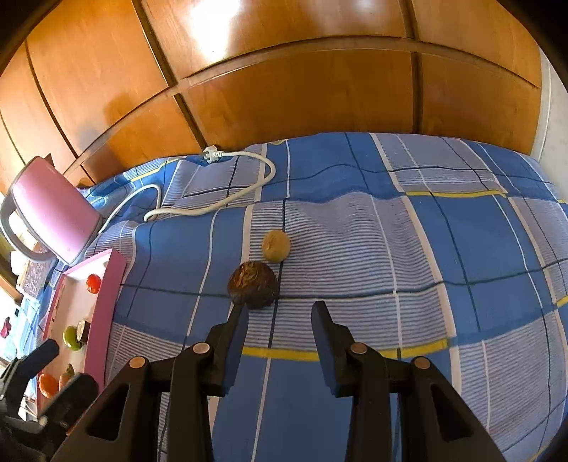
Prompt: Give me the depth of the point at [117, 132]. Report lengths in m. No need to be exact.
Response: 0.32 m.

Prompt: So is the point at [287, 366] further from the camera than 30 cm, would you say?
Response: No.

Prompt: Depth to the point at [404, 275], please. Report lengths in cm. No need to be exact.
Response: 15 cm.

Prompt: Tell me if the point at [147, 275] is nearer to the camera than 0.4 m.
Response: Yes.

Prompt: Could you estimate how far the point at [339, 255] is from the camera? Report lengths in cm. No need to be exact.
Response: 18 cm.

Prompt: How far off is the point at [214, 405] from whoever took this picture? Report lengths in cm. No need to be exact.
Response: 13 cm.

